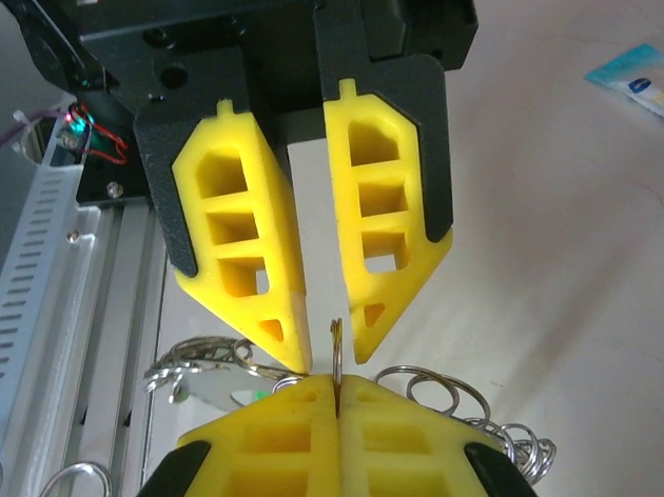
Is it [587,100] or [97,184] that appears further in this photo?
[587,100]

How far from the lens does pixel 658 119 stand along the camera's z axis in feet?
1.287

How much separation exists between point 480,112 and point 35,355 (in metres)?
0.429

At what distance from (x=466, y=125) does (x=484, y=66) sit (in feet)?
0.317

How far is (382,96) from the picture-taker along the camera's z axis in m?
0.090

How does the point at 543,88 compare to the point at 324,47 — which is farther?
the point at 543,88

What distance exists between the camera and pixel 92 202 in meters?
0.351

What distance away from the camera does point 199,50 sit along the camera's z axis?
96 millimetres

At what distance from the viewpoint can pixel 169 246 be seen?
0.313 feet

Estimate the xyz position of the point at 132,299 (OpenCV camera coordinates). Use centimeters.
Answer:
(-15.1, 3.9, 31.2)

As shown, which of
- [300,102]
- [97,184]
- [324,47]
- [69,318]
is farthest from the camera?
[97,184]

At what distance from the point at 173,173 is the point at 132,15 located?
0.113ft

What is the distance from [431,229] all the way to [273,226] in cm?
3.6

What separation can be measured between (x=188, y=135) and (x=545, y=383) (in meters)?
0.273

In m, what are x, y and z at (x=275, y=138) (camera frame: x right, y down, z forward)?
(-0.017, -0.032, 0.122)

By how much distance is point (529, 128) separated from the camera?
0.392 metres

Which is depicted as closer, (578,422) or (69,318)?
(578,422)

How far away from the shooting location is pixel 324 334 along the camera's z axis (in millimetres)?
292

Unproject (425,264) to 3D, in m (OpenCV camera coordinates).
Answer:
(0.022, 0.004, 0.096)

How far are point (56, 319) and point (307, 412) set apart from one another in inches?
12.05

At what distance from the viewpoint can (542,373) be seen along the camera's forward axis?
0.274 meters

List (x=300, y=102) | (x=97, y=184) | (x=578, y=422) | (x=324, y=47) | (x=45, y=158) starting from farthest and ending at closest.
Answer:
(x=45, y=158)
(x=97, y=184)
(x=578, y=422)
(x=300, y=102)
(x=324, y=47)

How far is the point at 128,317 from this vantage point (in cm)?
30.5
